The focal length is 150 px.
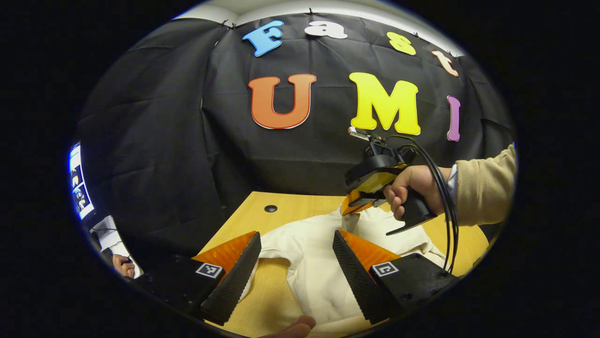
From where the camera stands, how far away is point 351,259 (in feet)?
0.301

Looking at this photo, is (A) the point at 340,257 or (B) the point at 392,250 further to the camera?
(B) the point at 392,250

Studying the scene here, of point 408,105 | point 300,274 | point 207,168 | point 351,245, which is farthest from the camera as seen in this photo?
point 207,168

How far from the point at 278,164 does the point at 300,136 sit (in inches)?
6.57

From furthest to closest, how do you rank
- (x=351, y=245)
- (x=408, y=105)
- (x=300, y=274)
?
(x=408, y=105) > (x=300, y=274) > (x=351, y=245)

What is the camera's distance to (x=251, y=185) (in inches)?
29.05

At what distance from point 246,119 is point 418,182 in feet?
2.179

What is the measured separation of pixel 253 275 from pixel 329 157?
54.3 centimetres

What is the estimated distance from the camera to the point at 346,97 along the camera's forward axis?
511 millimetres

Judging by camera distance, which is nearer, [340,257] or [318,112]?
[340,257]

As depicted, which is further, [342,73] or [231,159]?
[231,159]

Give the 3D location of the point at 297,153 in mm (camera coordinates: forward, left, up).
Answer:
(624, 8, 95)

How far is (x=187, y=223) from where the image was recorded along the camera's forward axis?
1.991 feet

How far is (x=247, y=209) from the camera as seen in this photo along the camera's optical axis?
1.844 feet

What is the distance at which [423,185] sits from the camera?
0.154m

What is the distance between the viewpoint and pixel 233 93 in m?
0.557

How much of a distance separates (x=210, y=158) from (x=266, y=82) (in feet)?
1.624

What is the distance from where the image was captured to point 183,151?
1.781 ft

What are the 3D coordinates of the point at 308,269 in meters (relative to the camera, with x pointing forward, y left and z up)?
(0.281, -0.021, -0.253)

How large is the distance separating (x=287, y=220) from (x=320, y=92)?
57.9 centimetres

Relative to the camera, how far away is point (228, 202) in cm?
77.7

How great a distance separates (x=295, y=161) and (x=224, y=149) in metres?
0.363

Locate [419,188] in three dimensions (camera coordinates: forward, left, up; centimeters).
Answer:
(16.1, -17.0, -2.5)
